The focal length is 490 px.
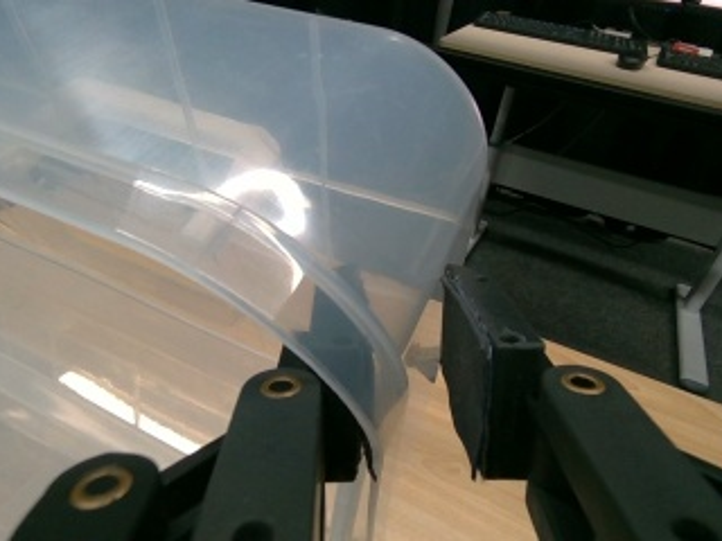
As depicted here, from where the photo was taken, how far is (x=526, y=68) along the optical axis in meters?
0.988

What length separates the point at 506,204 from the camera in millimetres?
2087

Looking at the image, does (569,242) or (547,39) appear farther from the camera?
(569,242)

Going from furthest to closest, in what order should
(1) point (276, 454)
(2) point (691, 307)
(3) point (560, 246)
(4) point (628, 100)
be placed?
1. (3) point (560, 246)
2. (2) point (691, 307)
3. (4) point (628, 100)
4. (1) point (276, 454)

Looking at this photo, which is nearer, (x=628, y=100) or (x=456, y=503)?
(x=456, y=503)

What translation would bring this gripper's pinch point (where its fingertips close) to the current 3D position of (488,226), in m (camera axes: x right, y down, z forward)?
(0.492, -0.182, 1.815)

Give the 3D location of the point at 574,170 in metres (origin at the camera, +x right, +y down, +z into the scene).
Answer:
(0.680, -0.321, 1.561)

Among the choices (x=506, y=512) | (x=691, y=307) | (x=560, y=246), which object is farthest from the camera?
(x=560, y=246)

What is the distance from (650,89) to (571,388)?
3.601 ft

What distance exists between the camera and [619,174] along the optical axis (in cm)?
152.1

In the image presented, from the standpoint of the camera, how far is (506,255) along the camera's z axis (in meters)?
1.776

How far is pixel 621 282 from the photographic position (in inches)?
67.37

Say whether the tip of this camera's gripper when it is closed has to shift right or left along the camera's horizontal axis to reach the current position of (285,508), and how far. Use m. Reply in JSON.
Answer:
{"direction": "left", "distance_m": 0.016}

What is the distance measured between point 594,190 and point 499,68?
0.746 metres

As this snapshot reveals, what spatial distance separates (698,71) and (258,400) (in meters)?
1.356

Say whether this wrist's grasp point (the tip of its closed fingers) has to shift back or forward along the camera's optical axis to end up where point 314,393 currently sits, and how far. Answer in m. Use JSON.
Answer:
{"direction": "back", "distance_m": 0.044}

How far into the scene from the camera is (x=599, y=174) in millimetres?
1543

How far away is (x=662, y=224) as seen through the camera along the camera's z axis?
1.529 meters

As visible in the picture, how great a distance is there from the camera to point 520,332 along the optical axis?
0.257 ft

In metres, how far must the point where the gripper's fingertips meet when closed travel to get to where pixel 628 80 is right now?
1.098

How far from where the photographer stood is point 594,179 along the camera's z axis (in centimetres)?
154.6

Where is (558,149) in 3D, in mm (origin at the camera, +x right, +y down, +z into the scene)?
(721, -441, 1787)

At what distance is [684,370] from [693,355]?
8.8 cm

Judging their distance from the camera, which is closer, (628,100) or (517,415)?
(517,415)

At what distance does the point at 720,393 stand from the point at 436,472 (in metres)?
1.375

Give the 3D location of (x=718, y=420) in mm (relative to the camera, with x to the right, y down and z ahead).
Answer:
(310, 130, 422)
